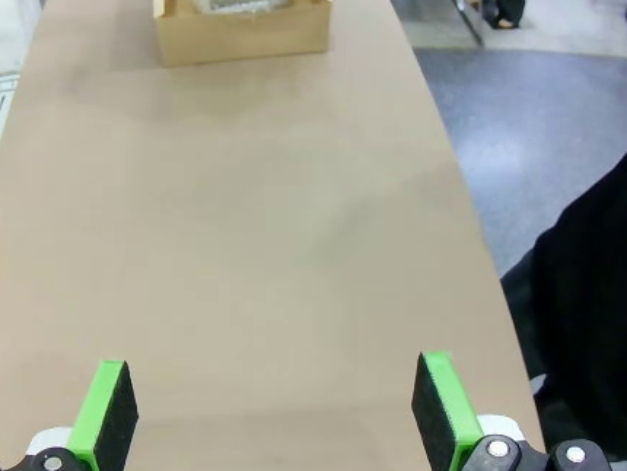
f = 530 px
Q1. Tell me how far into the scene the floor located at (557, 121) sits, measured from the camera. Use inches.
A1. 80.3 in.

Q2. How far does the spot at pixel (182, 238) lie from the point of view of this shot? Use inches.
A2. 22.4 in.

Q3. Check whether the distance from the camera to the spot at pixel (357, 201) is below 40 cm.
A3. No.

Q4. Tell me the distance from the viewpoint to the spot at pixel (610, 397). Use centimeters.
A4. 56.6 cm.

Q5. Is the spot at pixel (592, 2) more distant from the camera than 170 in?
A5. No.

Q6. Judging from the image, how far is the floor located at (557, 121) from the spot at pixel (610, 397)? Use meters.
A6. 1.746 m.

